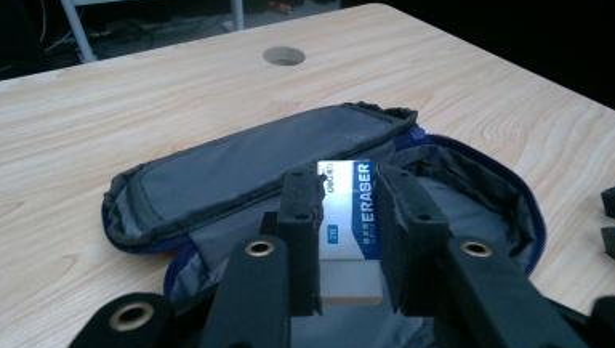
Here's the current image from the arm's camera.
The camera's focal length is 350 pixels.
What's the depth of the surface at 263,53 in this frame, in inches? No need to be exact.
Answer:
16 inches or so.
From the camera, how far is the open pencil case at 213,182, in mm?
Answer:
Somewhere near 215 millimeters.
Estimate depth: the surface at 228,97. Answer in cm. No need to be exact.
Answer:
34 centimeters from the camera.
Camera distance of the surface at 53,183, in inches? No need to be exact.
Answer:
Depth: 10 inches.
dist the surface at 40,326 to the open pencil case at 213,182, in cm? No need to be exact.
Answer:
Looks like 11 centimeters.
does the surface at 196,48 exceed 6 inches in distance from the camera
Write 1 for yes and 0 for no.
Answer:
1
